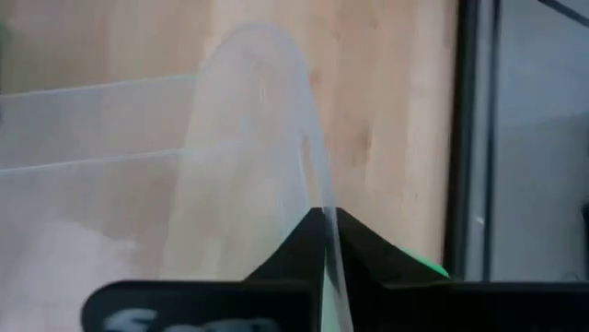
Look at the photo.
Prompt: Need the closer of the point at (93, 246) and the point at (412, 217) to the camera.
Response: the point at (93, 246)

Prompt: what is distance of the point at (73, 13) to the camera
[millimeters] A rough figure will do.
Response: approximately 236 millimeters

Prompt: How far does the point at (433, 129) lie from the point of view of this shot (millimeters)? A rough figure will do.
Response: approximately 352 millimeters

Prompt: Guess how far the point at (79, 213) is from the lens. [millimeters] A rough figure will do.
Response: approximately 225 millimeters

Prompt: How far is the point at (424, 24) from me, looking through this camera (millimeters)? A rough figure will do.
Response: approximately 363 millimeters

